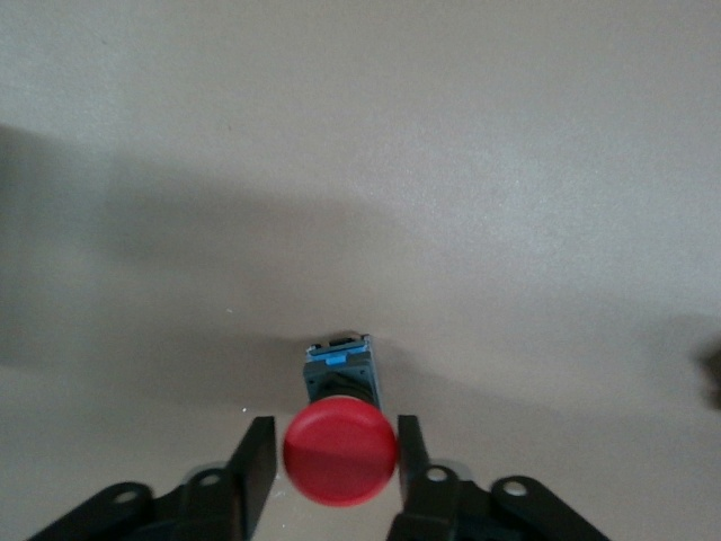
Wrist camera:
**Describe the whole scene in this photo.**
Two black gripper fingers reach in from the bottom of the view, on either side of a push button with a round red cap and a dark grey and blue body. Behind them is a mostly bare grey surface with soft shadows. Part of a dark, blurry object shows at the right edge.

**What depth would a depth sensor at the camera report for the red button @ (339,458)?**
13.9 centimeters

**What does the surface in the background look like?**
It is a plain, smooth, light grey surface with soft shadows across it.

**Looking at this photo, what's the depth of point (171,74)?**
19.0 centimeters

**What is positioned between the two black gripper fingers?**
A red push button with a round cap is between the two black gripper fingers.

